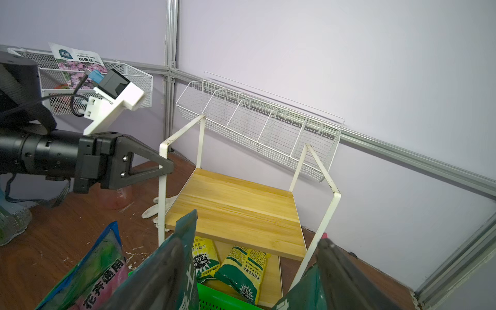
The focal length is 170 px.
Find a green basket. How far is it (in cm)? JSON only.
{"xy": [214, 298], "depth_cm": 33.3}
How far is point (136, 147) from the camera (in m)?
0.229
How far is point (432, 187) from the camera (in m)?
0.496
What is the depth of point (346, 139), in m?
0.538
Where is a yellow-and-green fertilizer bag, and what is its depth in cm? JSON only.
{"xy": [241, 270], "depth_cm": 43.0}
